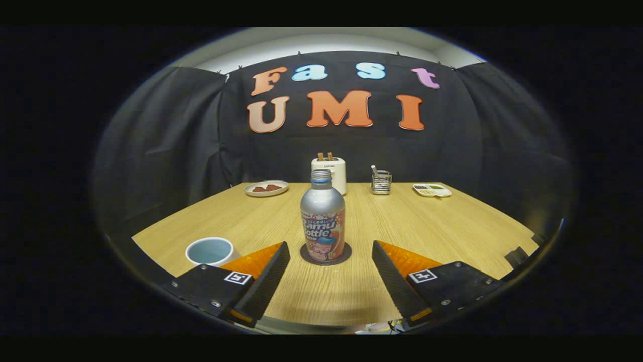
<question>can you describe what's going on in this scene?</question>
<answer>a two-fingered gripper is reaching over a wooden table with a few tabletop items on it, such as a cup, a metallic container and a plate. behind the table hangs a dark curtain with big colourful letters on it. the view is rounded, like it's from a fisheye lens.</answer>
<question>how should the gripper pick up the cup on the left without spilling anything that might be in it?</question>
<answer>grip it gently by the sides and keep it upright while lifting slowly.</answer>
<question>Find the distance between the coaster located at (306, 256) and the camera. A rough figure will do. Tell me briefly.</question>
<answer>The depth of the coaster located at (306, 256) is 0.28 m.</answer>
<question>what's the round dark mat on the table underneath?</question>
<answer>it's under the silver and pink bottle.</answer>
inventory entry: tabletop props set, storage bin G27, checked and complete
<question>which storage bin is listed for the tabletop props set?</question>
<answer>bin G27</answer>
